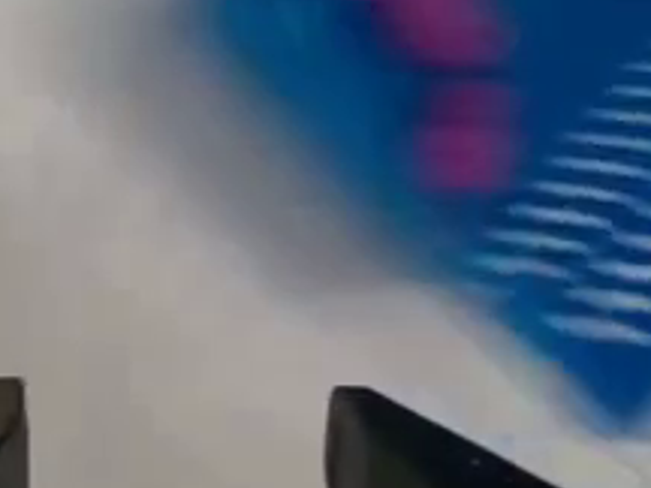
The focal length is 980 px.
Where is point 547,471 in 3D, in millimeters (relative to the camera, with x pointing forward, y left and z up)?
(249, -51, -55)

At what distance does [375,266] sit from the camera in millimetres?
224

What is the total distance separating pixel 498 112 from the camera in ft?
0.713

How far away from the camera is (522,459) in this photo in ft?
0.807

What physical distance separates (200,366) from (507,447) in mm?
80

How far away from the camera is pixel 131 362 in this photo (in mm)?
199

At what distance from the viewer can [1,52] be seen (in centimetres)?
18.1

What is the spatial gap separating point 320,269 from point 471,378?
0.047m

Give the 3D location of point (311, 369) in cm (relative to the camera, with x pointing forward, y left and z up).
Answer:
(21.9, 0.4, -2.8)

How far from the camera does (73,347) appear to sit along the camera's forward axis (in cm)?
19.3

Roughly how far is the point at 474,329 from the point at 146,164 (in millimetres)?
88

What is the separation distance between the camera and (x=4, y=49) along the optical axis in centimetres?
18.1

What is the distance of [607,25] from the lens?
8.93 inches

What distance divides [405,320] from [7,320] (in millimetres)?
90

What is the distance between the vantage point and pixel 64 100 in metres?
0.188

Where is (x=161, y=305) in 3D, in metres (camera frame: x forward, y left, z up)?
(0.201, 0.035, -0.013)
